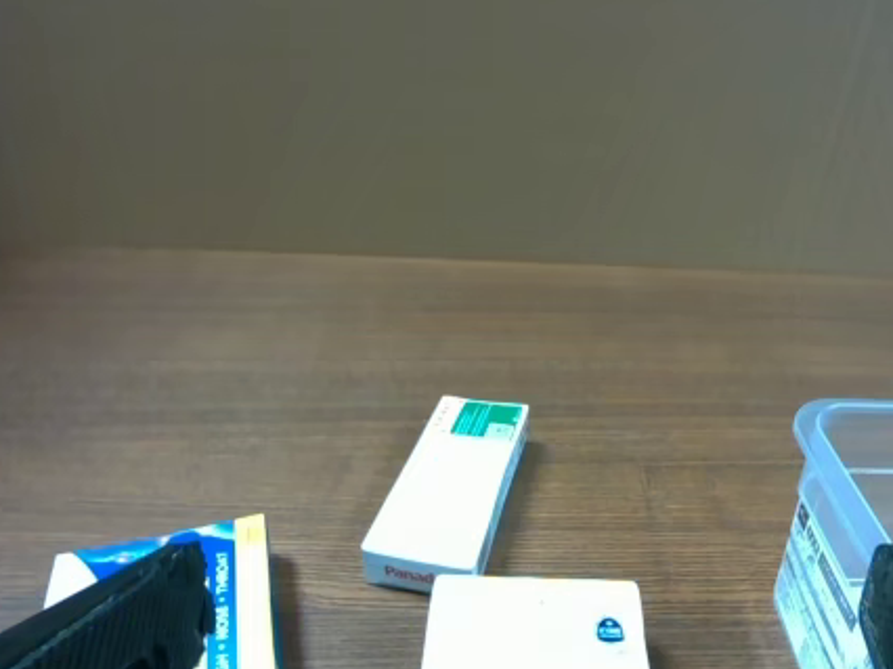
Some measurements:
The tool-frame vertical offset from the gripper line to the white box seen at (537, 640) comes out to 13cm down.
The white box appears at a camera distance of 24cm.
